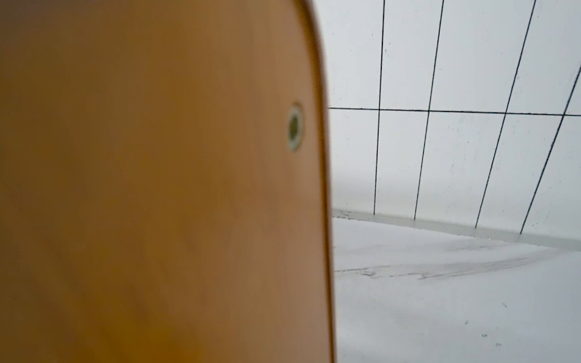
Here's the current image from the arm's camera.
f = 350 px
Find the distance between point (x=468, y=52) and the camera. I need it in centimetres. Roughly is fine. 38
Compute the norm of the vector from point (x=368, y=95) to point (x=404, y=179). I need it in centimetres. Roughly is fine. 12
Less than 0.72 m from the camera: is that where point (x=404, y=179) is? Yep
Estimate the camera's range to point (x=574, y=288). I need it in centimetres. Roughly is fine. 35
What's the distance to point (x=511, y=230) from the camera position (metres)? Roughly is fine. 0.45
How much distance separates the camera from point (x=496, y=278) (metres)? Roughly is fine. 0.38
